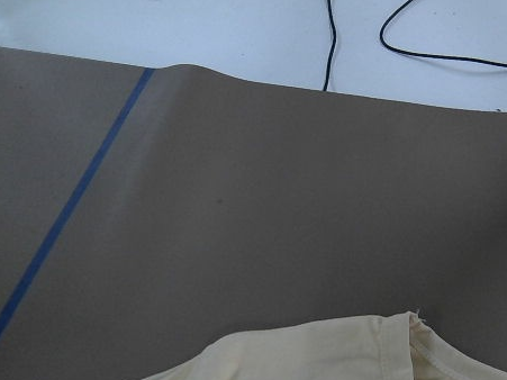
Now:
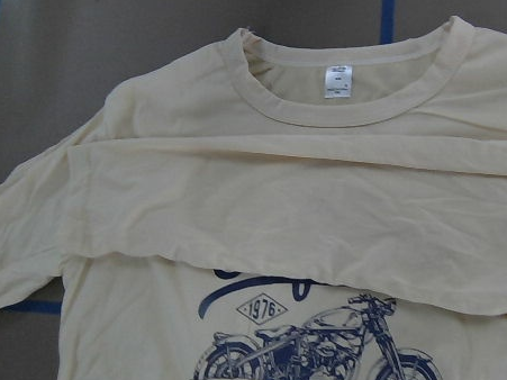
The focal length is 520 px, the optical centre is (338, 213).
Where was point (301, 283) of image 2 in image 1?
out of view
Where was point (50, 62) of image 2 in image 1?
[139, 264]
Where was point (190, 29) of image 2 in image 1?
[334, 283]
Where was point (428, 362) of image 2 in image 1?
out of view
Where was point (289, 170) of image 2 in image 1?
out of view
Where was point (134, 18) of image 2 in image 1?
[262, 242]
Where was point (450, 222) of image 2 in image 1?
out of view
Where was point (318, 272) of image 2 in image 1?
out of view
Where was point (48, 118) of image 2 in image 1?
[115, 343]
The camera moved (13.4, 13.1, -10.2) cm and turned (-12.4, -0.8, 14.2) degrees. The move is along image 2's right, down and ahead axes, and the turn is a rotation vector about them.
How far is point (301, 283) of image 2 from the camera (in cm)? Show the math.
In image 1: out of view, so can't triangulate
Depth by eye ≈ 37.5 cm
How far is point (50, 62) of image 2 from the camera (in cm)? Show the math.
In image 1: (139, 264)
Lens distortion: small
With the camera's turn undone = (139, 264) rotated by (12.4, 0.8, -14.2) degrees = (153, 198)
Parallax in y = 198 - 62 = 136 px
Pixels from centre = 198 - 213 = -15 px
Depth = (focal length × move down - pixels from centre × move ahead) / parallax = (520 × 13.1 - (-15) × (-10.2)) / 136 = (6812 - 153) / 136 = 6659 / 136 = 49.0 cm
